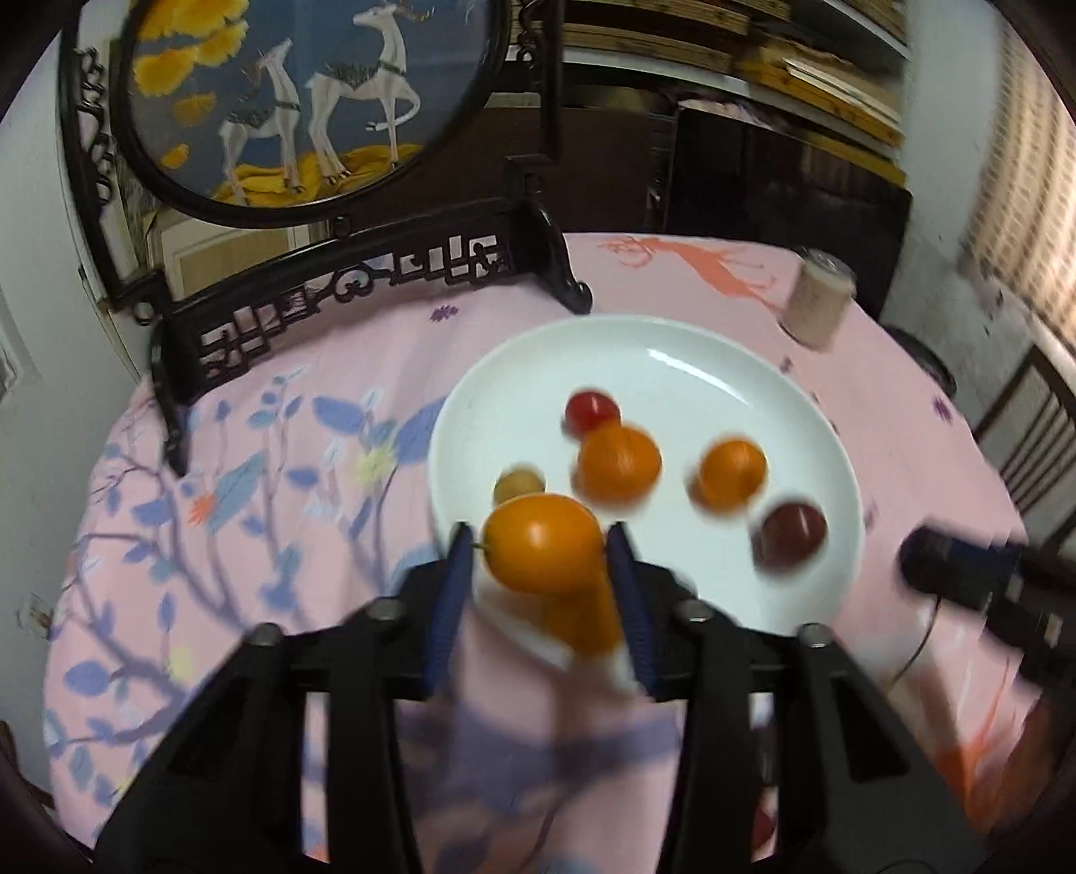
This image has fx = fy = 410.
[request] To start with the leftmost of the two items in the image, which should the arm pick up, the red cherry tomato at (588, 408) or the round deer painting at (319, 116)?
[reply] the round deer painting
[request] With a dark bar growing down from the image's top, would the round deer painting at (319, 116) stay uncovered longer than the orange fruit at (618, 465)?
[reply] no
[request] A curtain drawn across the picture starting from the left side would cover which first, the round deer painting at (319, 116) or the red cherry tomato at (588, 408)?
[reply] the round deer painting
